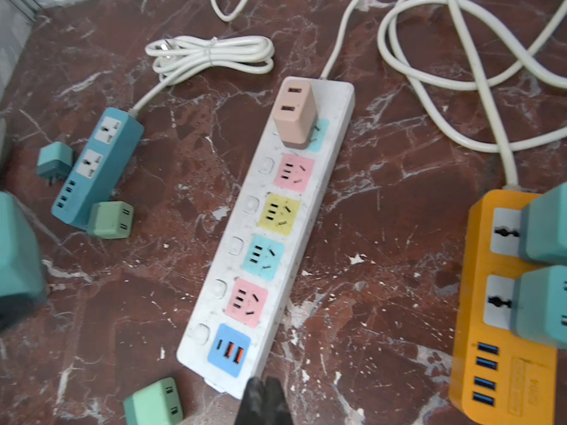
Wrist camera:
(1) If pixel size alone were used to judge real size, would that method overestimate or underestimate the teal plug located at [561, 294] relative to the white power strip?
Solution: Overestimate.
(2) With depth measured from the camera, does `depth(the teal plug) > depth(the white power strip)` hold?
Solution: No.
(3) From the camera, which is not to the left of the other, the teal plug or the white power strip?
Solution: The teal plug.
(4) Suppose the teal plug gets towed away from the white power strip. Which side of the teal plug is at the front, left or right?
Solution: Right.
